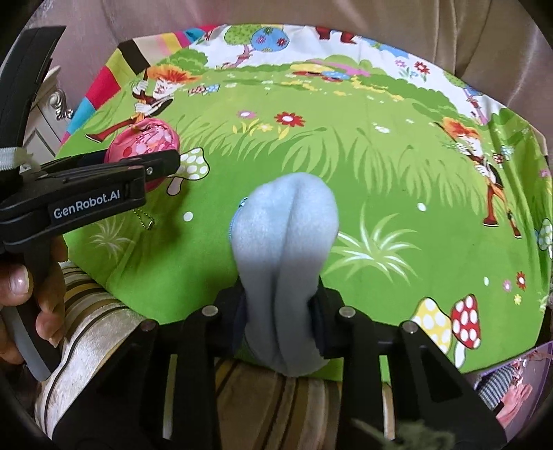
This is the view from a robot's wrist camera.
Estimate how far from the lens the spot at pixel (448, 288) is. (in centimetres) Approximately 14.1 centimetres.
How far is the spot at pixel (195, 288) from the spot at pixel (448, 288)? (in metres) Around 0.222 metres.
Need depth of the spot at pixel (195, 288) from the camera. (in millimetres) 151 millimetres.
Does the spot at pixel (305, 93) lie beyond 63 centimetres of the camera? nope
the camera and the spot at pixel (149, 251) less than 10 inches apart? yep
